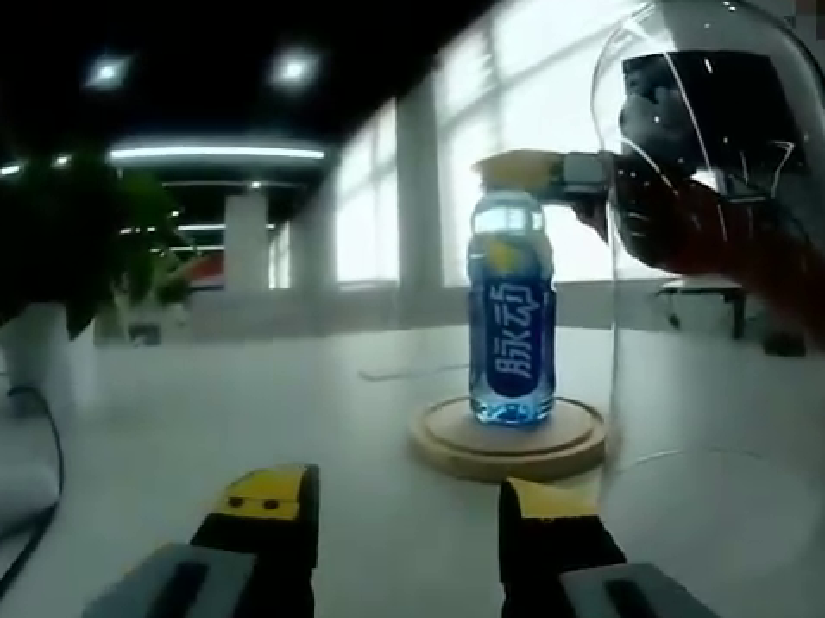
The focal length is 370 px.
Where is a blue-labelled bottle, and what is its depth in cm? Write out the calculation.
Location: (511, 296)
Opposite edges: (470, 308), (555, 307)
Span in pixels = √((555 − 470)² + (308 − 307)²) = 85 px
True span ≈ 6.5 cm
Distance = focal length × true span / span in pixels = 370 × 6.5 / 85 = 28.3 cm
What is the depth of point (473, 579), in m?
0.123
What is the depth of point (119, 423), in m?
0.278
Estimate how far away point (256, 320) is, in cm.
107.1
